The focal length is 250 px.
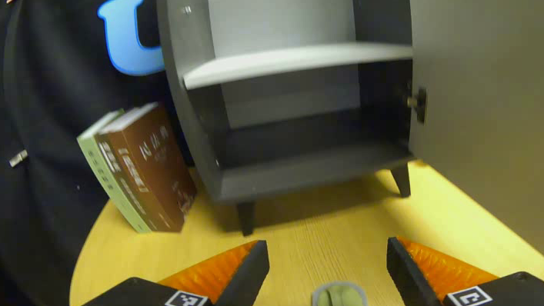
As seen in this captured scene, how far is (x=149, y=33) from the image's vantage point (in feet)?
1.89

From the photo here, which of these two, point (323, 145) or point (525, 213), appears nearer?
point (525, 213)

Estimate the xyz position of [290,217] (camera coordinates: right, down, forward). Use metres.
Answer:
(0.033, 0.150, 0.490)

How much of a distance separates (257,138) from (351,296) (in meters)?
0.41

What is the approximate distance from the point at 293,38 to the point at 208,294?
0.59 metres

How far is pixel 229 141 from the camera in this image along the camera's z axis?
571mm

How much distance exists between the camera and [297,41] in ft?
1.75

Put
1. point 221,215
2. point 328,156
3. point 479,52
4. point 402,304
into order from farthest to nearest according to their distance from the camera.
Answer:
point 221,215, point 328,156, point 402,304, point 479,52

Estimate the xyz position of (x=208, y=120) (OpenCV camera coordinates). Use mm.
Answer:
(-114, -63, 426)

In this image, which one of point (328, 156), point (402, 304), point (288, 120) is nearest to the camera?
point (402, 304)

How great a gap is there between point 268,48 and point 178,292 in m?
0.57

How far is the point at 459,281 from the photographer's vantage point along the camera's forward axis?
7.2 cm

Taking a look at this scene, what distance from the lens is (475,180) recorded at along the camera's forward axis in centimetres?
23.2

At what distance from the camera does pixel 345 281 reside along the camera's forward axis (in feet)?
1.07

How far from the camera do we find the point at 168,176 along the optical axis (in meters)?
0.51

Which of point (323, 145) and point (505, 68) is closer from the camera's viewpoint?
point (505, 68)

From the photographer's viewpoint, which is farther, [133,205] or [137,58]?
[137,58]

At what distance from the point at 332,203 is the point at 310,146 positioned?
146 mm

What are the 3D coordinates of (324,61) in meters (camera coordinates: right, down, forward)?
(0.065, -0.135, 0.295)

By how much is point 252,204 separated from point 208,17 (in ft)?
1.53

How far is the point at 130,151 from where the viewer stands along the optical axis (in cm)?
38.7

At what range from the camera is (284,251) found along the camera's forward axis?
0.41 meters

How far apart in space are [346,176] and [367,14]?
1.328ft
